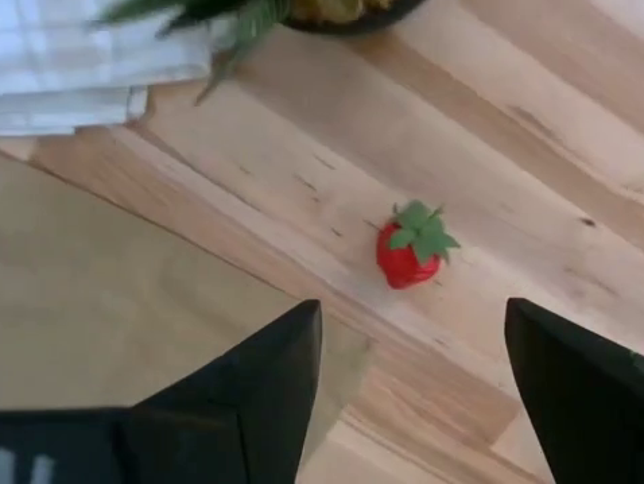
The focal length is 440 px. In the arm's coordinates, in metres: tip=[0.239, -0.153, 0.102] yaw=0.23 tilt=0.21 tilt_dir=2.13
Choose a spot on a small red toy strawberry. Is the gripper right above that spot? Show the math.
Small red toy strawberry: at (408, 251)
Spot straight below the gripper: (414, 247)
Error right in the image: about -0.003 m
Error up in the image: about -0.002 m
Image right, in the arm's axes = (cos(yaw), sin(yaw)) = (cos(0.23), sin(0.23)) = (0.974, 0.228)
Image up, in the arm's axes = (-sin(yaw), cos(yaw)) = (-0.228, 0.974)
Move = error right * image right + error up * image up = -0.003 * (0.974, 0.228) + (-0.002) * (-0.228, 0.974) = (-0.002, -0.003) m
Goal = tip + move = (0.239, -0.153) + (-0.002, -0.003) = (0.237, -0.156) m
Distance to move = sqrt((-0.002)^2 + (-0.003)^2) = 0.004 m
Lined up (within 0.02 m)? 0.004 < 0.02, so yes
